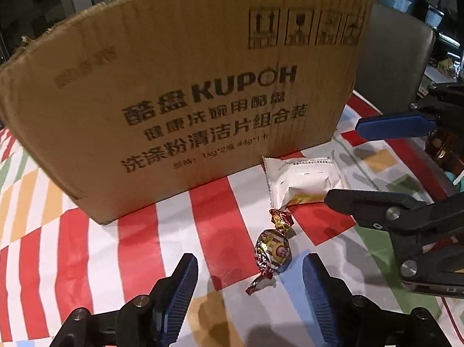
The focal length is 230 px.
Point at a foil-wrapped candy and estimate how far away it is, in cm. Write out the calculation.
Location: (271, 248)
Endpoints: (254, 250), (290, 257)
Apparent span = sqrt((290 - 254)^2 + (257 - 250)^2) = 37 px
Physical span: about 2.4 cm
Depth = focal length * physical span / apparent span = 230 * 2.4 / 37 = 14.9 cm
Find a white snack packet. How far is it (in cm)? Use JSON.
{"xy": [296, 180], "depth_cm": 15.5}
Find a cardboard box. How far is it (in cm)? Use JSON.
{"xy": [159, 92], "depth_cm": 9.8}
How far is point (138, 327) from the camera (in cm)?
6.0
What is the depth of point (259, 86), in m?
0.121
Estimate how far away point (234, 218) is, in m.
0.168
